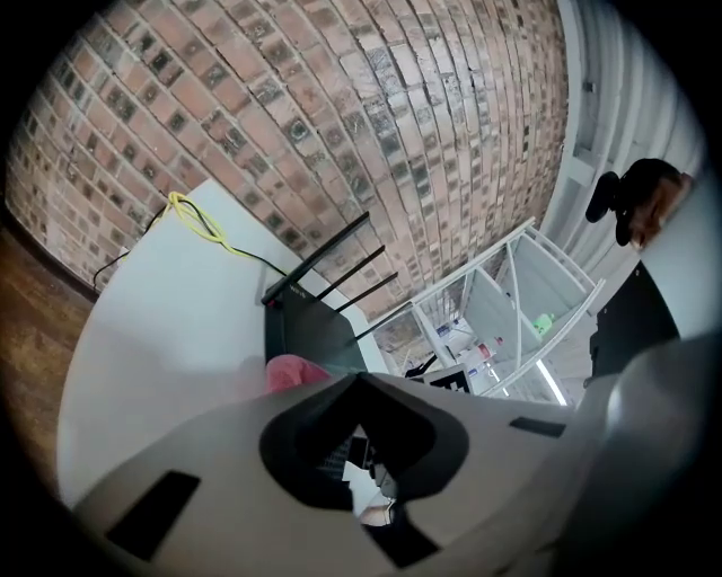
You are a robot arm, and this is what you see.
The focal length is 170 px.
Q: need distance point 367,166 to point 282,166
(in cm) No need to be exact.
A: About 22 cm.
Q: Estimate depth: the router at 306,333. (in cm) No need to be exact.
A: Roughly 26 cm.
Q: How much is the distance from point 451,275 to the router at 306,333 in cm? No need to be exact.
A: approx 88 cm
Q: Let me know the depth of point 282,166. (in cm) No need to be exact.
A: It's about 33 cm away.
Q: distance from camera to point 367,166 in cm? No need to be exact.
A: About 40 cm from the camera.
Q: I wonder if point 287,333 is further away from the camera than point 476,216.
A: No.
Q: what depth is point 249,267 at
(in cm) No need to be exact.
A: Roughly 29 cm.
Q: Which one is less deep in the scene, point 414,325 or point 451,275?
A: Going with point 451,275.
